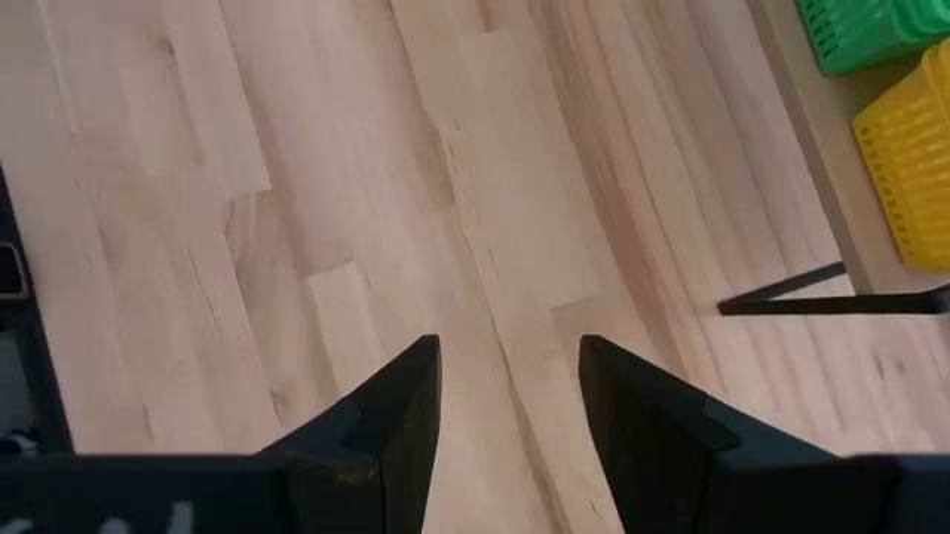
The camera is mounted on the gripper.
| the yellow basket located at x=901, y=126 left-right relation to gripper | Right. |
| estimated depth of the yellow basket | 23.1 cm. |
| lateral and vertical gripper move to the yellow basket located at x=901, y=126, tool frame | Right by 19.9 cm / up by 4.0 cm. |
